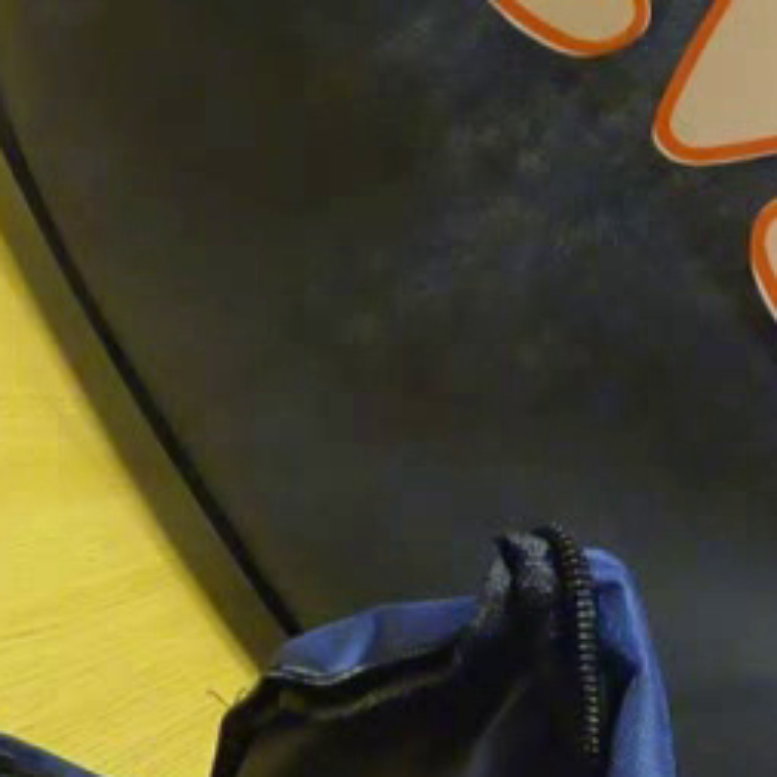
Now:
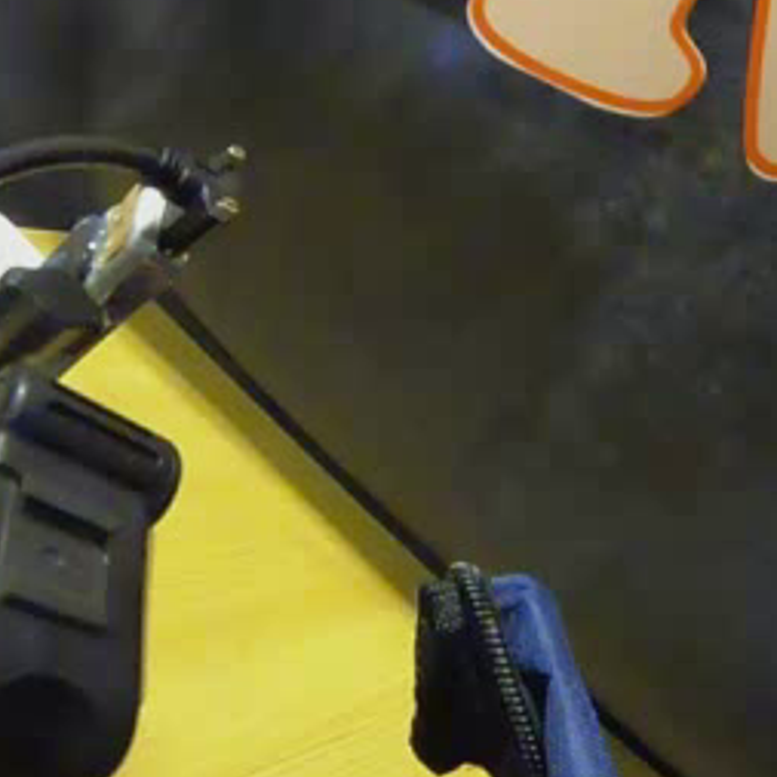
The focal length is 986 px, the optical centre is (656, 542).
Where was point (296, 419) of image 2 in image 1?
[81, 268]
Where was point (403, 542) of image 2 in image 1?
[153, 426]
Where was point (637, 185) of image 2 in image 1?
[525, 121]
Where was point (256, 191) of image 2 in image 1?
[131, 27]
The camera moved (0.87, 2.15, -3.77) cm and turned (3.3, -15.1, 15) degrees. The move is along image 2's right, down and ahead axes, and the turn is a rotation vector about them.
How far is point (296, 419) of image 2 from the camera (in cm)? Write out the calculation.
Match in image 1: (81, 268)
Lens distortion: too large to triangulate
Estimated depth ≈ 64.4 cm
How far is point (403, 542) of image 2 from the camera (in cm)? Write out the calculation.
Match in image 1: (153, 426)
Lens distortion: too large to triangulate
Estimated depth ≈ 67.2 cm
